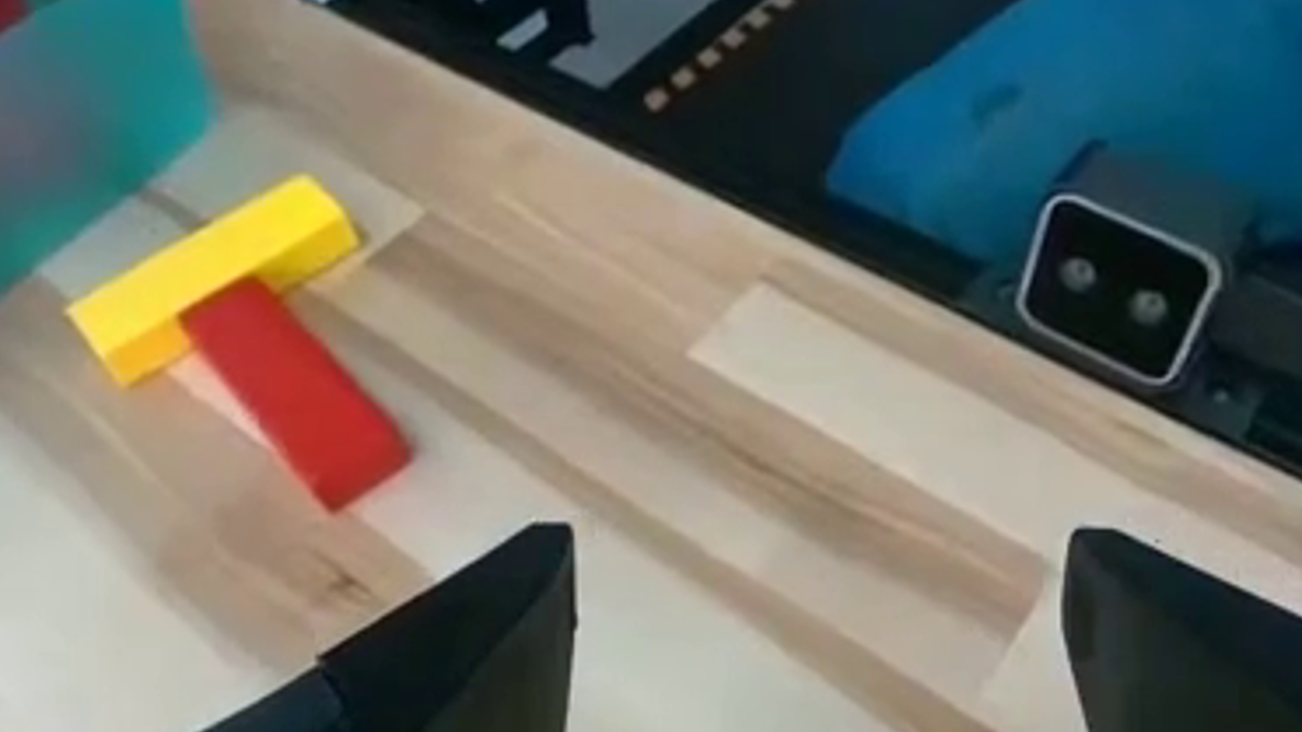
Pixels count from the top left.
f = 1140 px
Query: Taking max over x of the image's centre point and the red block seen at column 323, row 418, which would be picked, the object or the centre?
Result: The centre.
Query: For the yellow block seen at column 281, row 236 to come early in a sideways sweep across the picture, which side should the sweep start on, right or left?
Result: Left.
